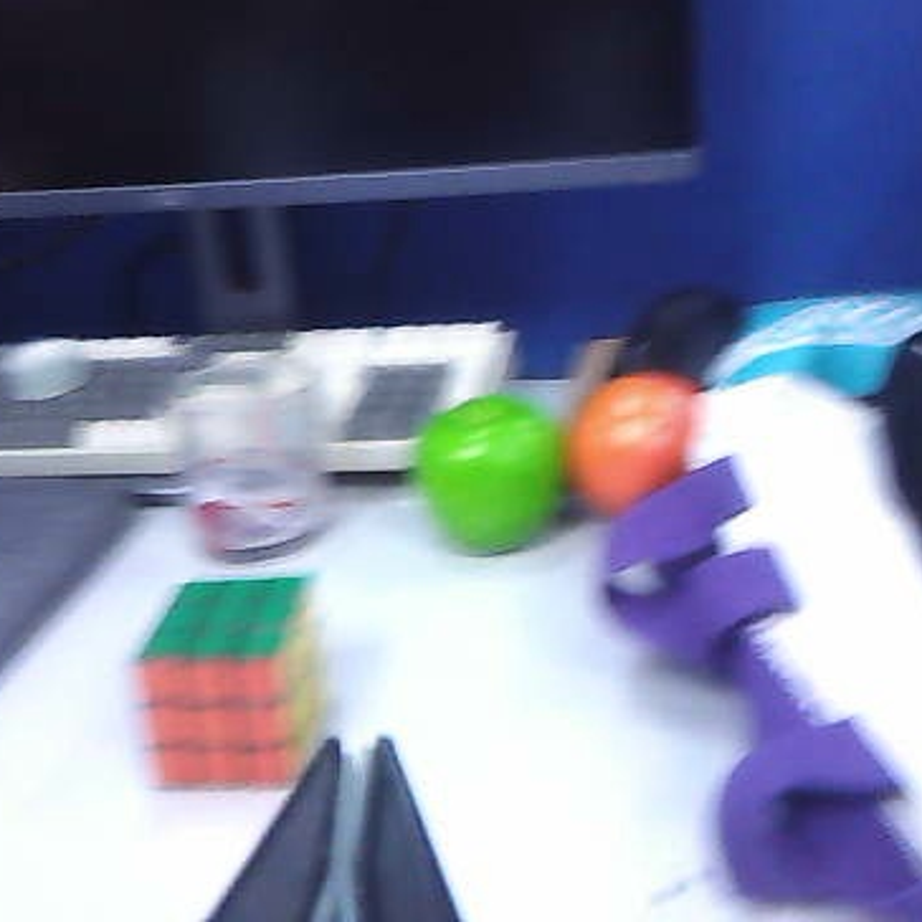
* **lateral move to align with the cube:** Left by 82 millimetres
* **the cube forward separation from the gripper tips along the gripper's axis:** 231 millimetres
